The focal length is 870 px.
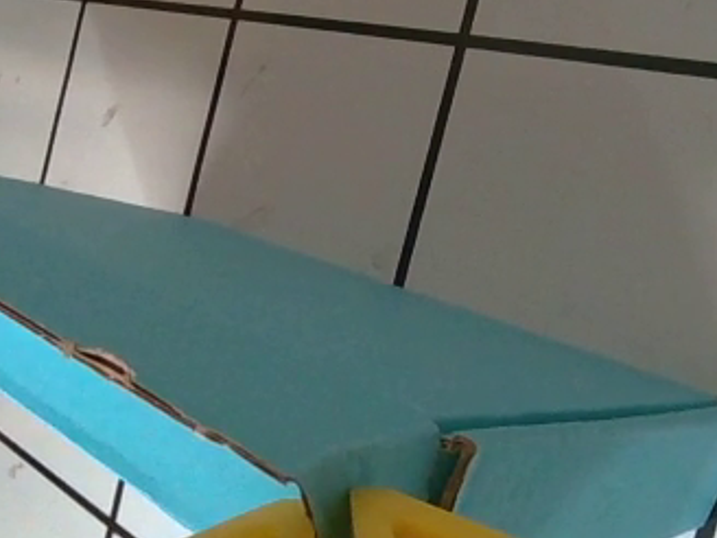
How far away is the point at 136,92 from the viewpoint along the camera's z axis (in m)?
0.345

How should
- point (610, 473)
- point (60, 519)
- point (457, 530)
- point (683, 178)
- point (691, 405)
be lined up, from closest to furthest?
point (457, 530) → point (610, 473) → point (691, 405) → point (683, 178) → point (60, 519)

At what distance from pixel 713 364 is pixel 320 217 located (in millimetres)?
128

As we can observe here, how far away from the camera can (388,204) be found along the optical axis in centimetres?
26.6

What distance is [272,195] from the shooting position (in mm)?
296

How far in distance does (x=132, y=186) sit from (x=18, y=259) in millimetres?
191

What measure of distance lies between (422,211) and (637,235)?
0.065 meters

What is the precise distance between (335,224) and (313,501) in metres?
0.191

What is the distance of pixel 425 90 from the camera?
0.856 feet

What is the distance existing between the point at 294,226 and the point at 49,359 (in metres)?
0.165

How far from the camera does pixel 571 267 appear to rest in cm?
22.9

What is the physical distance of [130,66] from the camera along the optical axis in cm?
34.8

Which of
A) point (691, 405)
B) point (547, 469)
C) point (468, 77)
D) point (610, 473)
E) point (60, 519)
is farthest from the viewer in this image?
point (60, 519)

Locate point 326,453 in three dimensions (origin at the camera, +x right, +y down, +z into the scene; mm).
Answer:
(-4, 20, 94)

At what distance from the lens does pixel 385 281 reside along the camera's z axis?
0.266 meters

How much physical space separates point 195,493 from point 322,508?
25 millimetres

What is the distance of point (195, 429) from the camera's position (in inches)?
3.98

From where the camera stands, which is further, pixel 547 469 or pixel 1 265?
pixel 1 265

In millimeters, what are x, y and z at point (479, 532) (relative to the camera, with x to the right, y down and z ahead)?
(11, 24, 81)

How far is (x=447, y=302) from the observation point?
0.251 meters

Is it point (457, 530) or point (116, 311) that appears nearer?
point (457, 530)

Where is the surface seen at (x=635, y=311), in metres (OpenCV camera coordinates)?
(0.068, 0.010, 0.219)

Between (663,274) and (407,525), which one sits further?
(663,274)
